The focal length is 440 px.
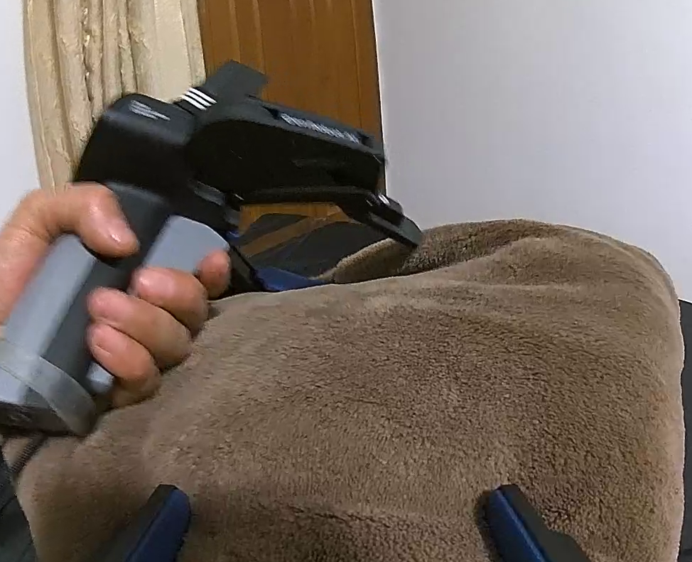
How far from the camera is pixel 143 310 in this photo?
140 mm

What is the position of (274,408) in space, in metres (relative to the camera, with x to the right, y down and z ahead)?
(-0.021, 0.037, 0.122)

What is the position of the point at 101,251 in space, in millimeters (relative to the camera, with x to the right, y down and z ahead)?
(-84, -14, 136)

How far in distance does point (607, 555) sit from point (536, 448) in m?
0.035

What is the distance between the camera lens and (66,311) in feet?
0.411

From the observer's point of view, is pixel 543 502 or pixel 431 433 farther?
pixel 431 433

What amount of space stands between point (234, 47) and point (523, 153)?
1.048m

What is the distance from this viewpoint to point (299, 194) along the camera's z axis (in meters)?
0.169

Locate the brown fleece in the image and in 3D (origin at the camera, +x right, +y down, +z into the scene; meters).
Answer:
[401, 411], at (0.016, 0.036, 0.117)

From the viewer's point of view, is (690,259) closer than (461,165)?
Yes

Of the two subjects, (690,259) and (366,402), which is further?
(690,259)

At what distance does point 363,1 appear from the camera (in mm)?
1559

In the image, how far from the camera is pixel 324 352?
0.139 meters

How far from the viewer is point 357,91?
167.3 cm

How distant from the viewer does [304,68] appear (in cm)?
145.1

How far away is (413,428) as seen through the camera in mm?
112

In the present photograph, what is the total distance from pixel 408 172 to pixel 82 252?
5.903 ft

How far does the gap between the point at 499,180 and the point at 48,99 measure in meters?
1.470
